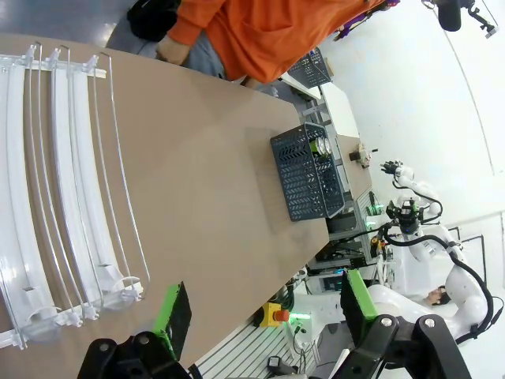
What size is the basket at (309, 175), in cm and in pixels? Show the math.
Physical size ≈ 27.1 cm
Edge pixels: (296, 128), (319, 217)
Size in the image = sqrt((319 - 296)^2 + (217 - 128)^2) = 92 px
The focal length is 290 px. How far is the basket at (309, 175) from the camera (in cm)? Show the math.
Depth = focal length * physical size / size in the image = 290 * 27.1 / 92 = 85.4 cm
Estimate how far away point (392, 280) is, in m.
2.630
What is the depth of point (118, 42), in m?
1.463
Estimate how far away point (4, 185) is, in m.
0.260
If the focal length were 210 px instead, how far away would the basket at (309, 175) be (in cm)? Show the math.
Depth = focal length * physical size / size in the image = 210 * 27.1 / 92 = 61.9 cm
